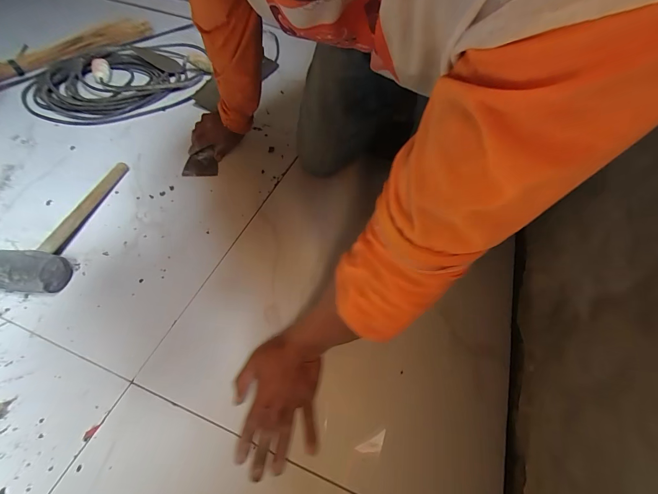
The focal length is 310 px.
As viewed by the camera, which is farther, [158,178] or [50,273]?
[158,178]

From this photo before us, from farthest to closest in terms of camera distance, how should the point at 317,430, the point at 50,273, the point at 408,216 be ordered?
1. the point at 50,273
2. the point at 317,430
3. the point at 408,216

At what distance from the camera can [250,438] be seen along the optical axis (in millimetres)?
377

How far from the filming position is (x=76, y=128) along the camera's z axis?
76.6 cm

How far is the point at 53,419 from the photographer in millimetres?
391

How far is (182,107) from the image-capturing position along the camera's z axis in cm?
82.9

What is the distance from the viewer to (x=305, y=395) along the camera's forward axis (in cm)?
40.4

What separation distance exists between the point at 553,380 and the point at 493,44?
0.36 m

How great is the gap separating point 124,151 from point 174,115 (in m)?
0.17

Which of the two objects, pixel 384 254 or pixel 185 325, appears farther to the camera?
pixel 185 325

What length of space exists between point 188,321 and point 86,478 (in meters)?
0.20

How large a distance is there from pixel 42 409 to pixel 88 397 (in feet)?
0.17

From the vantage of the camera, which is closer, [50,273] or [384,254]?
[384,254]

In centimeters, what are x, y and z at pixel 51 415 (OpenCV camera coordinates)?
(-35.1, 21.3, 39.3)

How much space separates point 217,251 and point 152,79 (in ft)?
2.21

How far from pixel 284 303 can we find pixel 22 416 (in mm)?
357

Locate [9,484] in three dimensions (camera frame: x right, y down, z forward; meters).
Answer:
(-0.362, 0.269, 0.352)

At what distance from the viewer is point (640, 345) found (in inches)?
9.72

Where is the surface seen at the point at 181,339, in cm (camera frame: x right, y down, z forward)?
(-21.8, 13.8, 46.0)

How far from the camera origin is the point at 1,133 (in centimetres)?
74.1

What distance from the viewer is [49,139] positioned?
2.412 ft

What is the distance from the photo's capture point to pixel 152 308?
18.95 inches

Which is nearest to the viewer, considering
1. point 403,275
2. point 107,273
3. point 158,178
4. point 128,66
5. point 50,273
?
point 403,275
